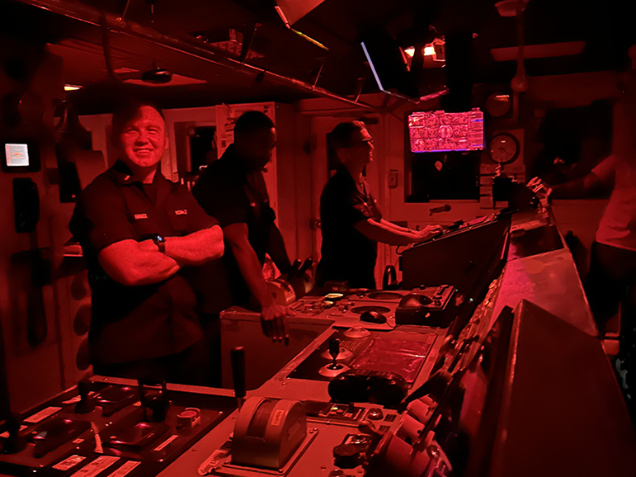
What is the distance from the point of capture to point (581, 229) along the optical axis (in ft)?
15.3

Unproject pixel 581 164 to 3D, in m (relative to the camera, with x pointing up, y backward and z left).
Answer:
(0.72, -4.93, -2.56)

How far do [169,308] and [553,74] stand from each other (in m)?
4.28

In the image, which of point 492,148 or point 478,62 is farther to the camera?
point 492,148

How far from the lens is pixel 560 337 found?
0.78 meters

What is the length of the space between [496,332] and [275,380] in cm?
97

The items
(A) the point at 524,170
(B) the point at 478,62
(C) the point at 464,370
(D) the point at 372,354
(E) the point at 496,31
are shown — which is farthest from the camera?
(A) the point at 524,170

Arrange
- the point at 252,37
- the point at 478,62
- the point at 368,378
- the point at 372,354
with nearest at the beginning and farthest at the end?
the point at 368,378
the point at 372,354
the point at 252,37
the point at 478,62

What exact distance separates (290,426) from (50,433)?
0.60 meters

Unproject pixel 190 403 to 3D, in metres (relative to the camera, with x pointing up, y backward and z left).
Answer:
(-0.45, -1.39, 0.35)

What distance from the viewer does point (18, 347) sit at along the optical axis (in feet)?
10.2

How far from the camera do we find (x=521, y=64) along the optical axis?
7.84ft

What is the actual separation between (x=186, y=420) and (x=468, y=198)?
4465 mm

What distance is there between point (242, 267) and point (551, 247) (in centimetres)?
157

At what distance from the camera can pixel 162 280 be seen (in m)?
2.07

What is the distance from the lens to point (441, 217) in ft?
17.3

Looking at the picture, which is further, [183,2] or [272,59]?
[272,59]

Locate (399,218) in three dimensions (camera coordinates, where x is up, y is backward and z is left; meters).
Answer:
(0.22, -5.44, -0.88)

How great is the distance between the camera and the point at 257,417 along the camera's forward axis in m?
1.09

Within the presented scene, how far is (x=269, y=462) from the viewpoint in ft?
3.48

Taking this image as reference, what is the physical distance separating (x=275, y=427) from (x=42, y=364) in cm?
282

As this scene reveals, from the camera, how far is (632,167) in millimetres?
2281

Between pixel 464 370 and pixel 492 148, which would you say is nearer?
pixel 464 370
